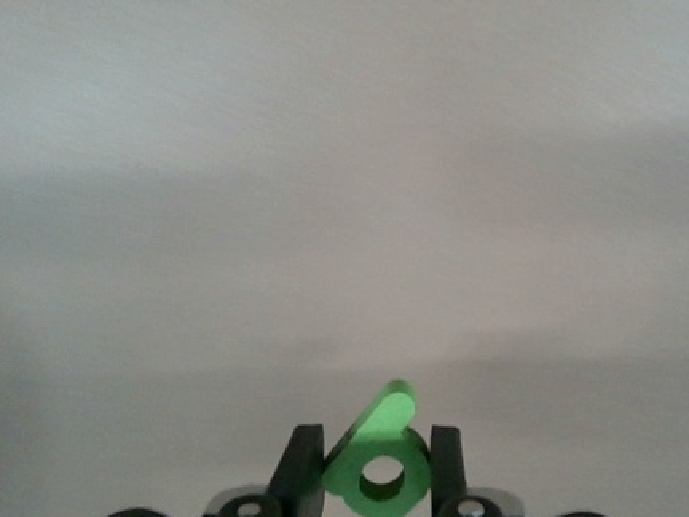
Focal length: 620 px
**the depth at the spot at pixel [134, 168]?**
220mm

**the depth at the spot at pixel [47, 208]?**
229mm

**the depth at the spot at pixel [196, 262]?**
223mm

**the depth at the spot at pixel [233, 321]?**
226mm

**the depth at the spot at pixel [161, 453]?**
241mm

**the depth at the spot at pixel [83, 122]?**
220mm

